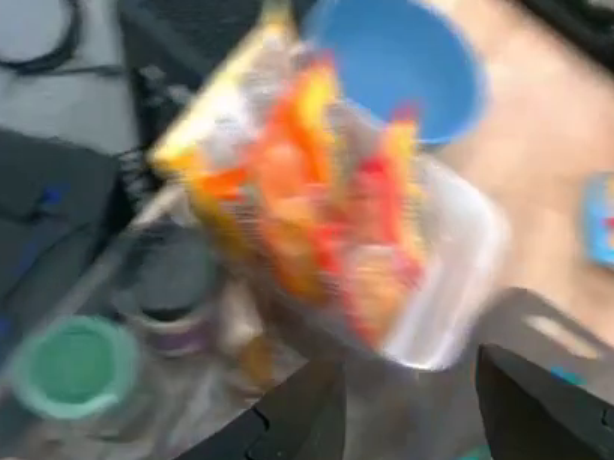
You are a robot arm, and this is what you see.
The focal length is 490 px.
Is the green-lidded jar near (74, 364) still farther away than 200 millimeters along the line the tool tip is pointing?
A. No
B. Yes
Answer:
A
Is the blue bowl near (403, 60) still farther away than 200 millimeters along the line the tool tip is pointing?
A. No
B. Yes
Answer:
B
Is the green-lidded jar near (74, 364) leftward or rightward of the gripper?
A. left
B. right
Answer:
A
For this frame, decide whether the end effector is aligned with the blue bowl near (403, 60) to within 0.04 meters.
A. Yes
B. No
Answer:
B
